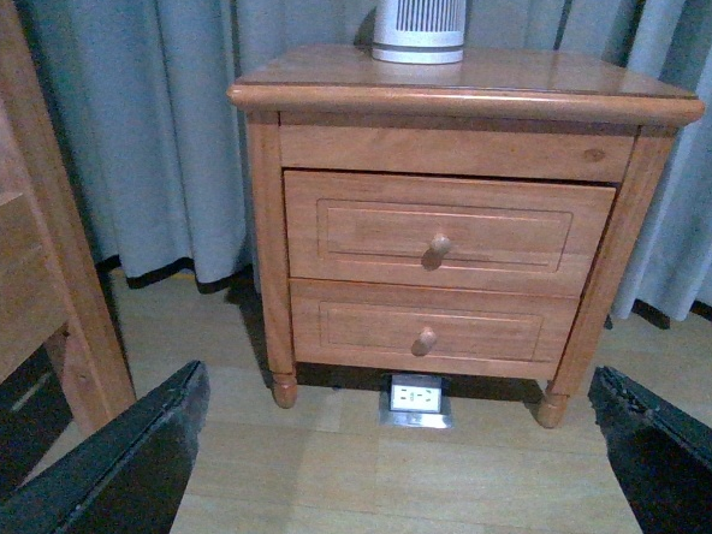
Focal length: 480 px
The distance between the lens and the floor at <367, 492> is 0.63 m.
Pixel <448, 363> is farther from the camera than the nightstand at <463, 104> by 0.18 m.
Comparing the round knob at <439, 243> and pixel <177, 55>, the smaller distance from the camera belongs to the round knob at <439, 243>.
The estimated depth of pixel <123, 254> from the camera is 0.91 m.
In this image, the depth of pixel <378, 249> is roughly 0.54 m.
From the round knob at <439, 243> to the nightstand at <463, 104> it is 0.15 m.
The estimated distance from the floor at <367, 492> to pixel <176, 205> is 0.64 m.
